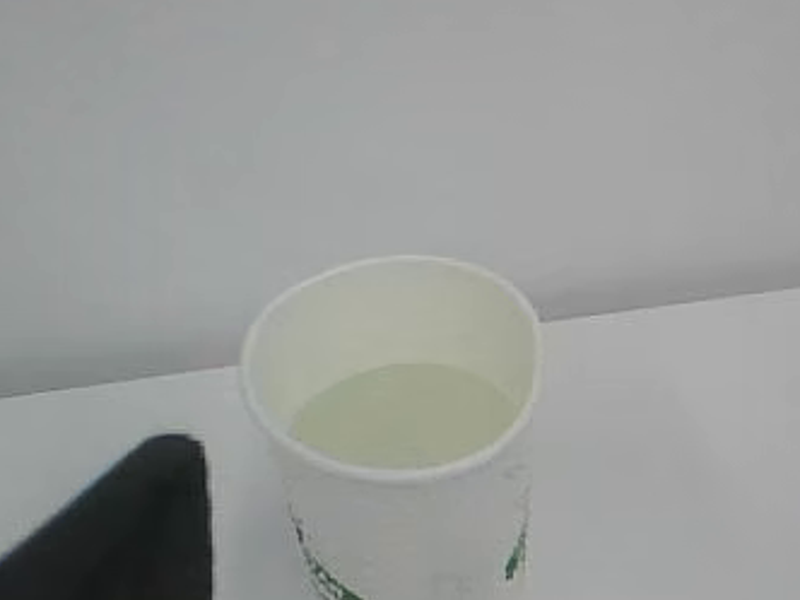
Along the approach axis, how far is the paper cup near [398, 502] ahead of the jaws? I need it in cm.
13.6 cm.

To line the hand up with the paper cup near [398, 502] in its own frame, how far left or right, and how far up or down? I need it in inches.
1.0 in to the left, 3.5 in down.

